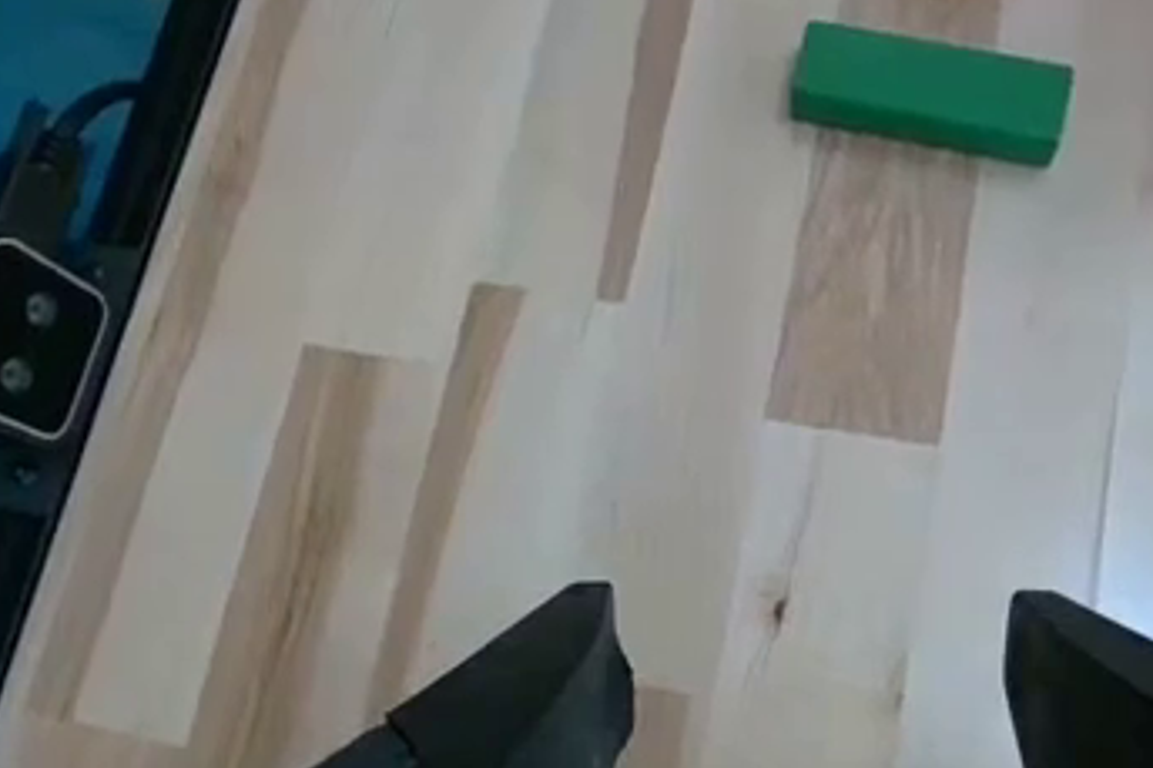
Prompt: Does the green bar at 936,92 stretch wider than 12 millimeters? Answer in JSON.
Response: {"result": true}

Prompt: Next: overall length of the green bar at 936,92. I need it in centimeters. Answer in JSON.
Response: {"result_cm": 7.4}

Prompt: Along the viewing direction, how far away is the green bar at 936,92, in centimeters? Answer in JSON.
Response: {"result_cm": 29.4}

